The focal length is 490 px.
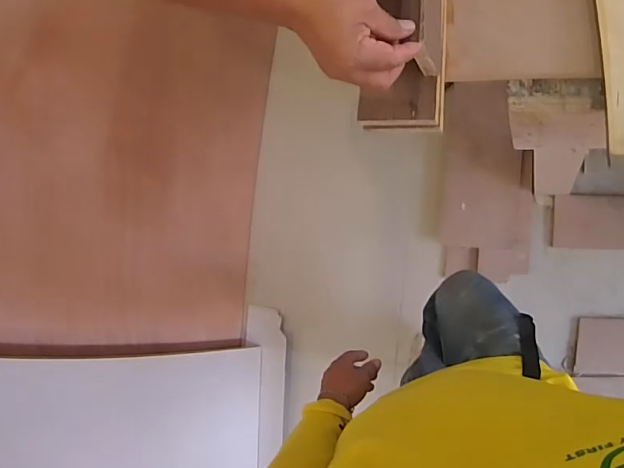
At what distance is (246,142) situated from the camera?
166.0 centimetres

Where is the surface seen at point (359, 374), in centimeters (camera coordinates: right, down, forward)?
(6.6, 21.4, 72.2)

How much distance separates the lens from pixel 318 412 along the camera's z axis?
24.34 inches

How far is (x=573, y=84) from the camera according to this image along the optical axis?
1.700ft

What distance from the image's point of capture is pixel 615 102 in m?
0.456

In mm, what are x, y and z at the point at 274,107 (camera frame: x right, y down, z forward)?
(-140, -450, 1731)

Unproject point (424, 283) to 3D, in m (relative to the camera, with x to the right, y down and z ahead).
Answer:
(0.316, 0.144, 1.381)

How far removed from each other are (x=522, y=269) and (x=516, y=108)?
2.741ft

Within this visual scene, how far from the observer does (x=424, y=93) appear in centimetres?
53.6

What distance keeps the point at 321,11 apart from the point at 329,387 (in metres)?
0.502

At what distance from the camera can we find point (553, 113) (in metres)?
0.531

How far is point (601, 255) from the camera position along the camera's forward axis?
119.7cm

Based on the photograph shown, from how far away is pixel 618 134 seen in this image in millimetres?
457

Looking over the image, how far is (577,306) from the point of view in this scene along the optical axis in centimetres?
122.1
